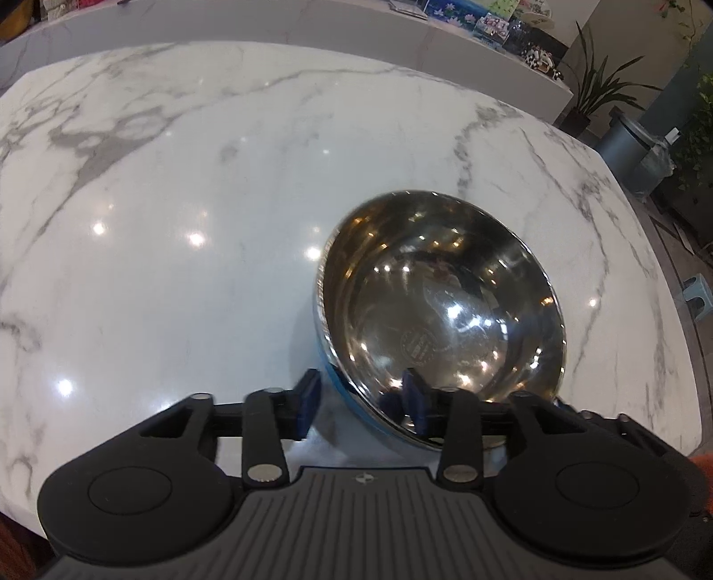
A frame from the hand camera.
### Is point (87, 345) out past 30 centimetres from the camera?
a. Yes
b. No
b

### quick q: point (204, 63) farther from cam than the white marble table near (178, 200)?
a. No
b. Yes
b

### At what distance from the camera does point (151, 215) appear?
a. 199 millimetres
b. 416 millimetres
a

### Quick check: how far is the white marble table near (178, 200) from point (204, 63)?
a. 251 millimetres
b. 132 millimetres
a

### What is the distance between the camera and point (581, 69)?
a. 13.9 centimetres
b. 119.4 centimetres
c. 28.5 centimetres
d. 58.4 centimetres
b

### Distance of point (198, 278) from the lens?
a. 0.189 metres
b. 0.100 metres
a

